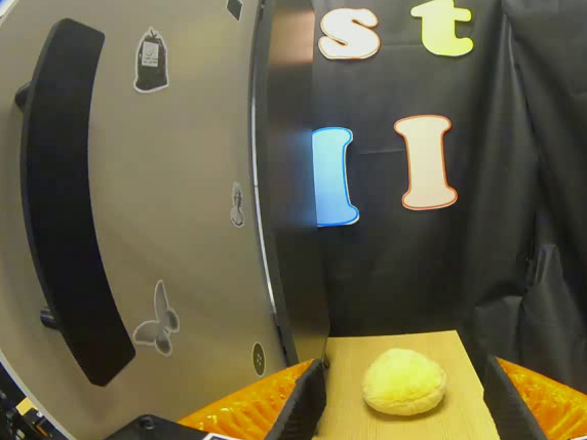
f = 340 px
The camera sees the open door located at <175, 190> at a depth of 22.4 cm.
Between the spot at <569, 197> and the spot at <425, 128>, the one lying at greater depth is the spot at <425, 128>.
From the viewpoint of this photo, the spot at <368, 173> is 89.3 cm away.
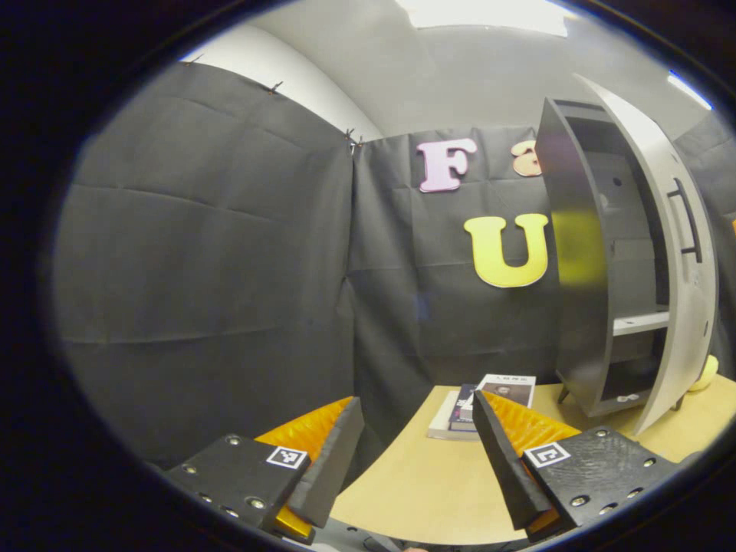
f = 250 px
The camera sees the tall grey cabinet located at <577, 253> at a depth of 44.7 cm.
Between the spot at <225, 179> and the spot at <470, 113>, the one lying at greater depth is the spot at <470, 113>.
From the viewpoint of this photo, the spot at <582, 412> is 42.4 cm away.
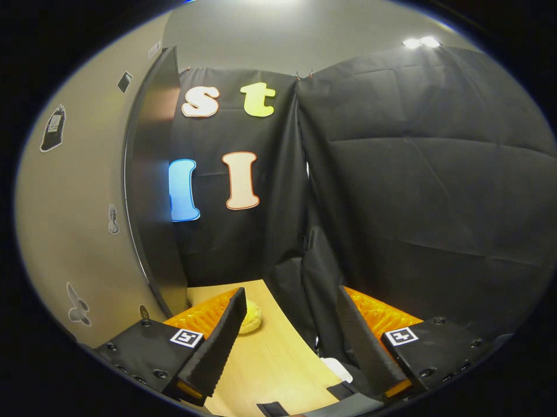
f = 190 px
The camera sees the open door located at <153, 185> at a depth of 36.6 cm.
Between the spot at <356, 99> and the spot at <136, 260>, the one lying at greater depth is the spot at <356, 99>.
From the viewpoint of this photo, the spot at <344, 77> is 62.5 cm away.
